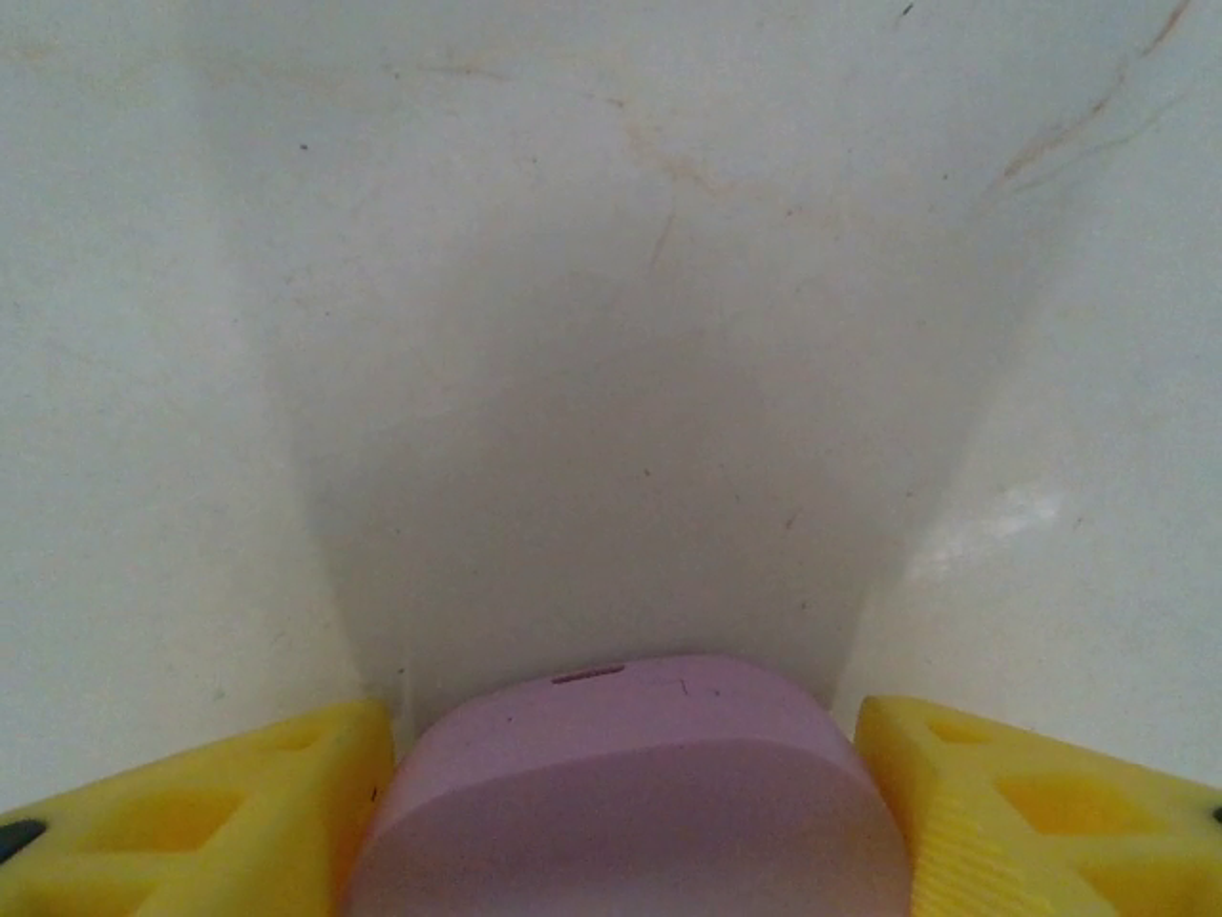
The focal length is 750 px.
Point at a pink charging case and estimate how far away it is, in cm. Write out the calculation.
Location: (684, 784)
Opposite edges: (392, 786), (873, 786)
Span in the image = 873 − 392 = 481 px
Real span ≈ 5.0 cm
Depth = focal length × real span ÷ span in the image = 750 × 5.0 ÷ 481 = 7.8 cm
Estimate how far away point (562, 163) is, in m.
0.08
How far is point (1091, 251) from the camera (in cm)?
8.7
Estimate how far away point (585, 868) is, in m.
0.07
